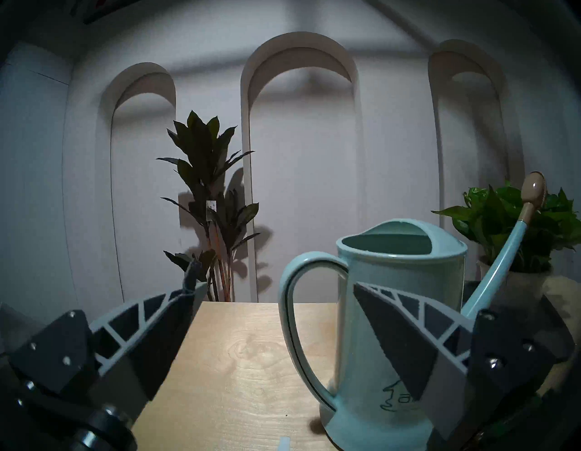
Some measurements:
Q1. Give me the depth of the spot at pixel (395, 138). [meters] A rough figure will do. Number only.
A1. 1.4

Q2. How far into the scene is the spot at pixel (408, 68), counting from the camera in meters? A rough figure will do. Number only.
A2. 1.3

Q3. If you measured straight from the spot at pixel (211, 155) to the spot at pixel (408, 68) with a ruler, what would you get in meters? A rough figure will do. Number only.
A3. 1.4

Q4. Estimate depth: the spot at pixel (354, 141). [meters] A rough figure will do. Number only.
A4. 1.5

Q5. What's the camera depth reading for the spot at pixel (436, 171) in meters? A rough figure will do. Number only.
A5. 1.3

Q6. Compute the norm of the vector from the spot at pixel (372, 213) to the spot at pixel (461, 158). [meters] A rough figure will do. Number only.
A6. 0.9

